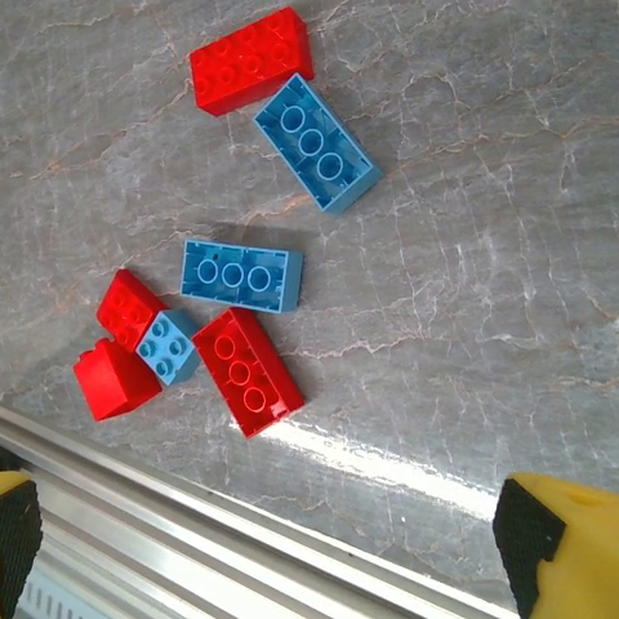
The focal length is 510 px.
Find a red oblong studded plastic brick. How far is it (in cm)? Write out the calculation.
Position in the image: (128, 308)
Edges: (108, 329), (147, 289)
Size in pixels = √((147 - 108)² + (329 - 289)²) = 56 px
Actual size ≈ 3.5 cm
Distance = focal length · actual size / size in pixels = 510 · 3.5 / 56 = 31.9 cm
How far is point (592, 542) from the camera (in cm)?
6.7
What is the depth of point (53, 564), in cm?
37.6
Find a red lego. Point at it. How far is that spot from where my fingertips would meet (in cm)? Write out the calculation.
Where the fingertips would meet: pixel (266, 494), depth ≈ 9.3 cm
Red lego: pixel (243, 67), depth ≈ 26.3 cm
Forward = object depth - fingertip depth = 26.3 - 9.3 = 17.0 cm
Right of the fingertips ≈ -1.2 cm
Down from the fingertips ≈ -16.0 cm
Total distance = √(forward² + right² + down²) = √(17.0² + (-1.2)² + (-16.0)²) = 23.4 cm
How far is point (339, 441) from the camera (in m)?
0.27
